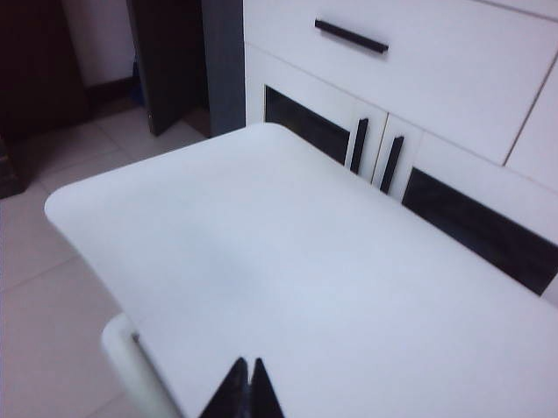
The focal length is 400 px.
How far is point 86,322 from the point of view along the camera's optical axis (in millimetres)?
1365

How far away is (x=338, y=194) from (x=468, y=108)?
0.235 m

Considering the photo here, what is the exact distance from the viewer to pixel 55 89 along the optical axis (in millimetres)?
2163

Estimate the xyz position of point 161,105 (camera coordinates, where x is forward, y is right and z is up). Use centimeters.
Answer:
(223.1, -65.0, 57.5)

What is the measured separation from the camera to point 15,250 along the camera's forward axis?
1597 millimetres

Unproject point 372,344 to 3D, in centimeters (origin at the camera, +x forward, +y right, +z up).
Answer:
(46.8, 11.0, -16.0)

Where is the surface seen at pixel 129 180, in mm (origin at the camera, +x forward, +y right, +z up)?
(682, -253, 49)

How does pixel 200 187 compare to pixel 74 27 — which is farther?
pixel 74 27

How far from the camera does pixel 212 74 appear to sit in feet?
5.395

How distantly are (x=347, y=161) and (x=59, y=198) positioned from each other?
51.1 cm

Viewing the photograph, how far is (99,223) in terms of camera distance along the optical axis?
23.65 inches

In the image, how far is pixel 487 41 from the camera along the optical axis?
0.507m

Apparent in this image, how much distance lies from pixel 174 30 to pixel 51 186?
3.210 feet

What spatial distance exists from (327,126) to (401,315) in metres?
0.427

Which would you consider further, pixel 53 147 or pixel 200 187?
pixel 53 147

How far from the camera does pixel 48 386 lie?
3.928 ft

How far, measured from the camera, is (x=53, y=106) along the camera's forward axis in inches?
86.62

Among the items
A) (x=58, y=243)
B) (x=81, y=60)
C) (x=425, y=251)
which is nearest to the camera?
(x=425, y=251)

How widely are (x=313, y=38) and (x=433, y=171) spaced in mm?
324

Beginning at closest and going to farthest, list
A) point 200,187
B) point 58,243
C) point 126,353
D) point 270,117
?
point 126,353
point 200,187
point 270,117
point 58,243

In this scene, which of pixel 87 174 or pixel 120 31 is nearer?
pixel 87 174

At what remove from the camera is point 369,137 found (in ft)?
2.382

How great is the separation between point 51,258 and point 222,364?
140.3 centimetres
